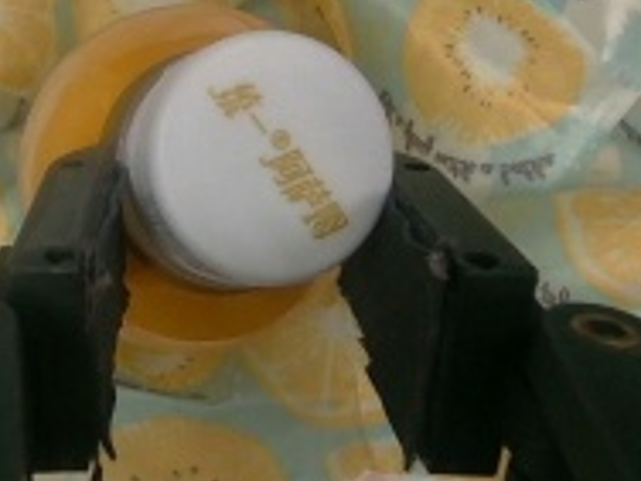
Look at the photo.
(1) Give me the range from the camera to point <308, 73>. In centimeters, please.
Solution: 9 cm
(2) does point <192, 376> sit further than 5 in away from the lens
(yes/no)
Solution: Yes
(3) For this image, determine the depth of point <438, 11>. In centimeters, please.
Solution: 21 cm
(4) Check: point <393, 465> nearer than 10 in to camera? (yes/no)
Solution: Yes
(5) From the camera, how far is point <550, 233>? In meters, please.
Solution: 0.19 m
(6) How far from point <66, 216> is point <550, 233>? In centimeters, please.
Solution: 14 cm
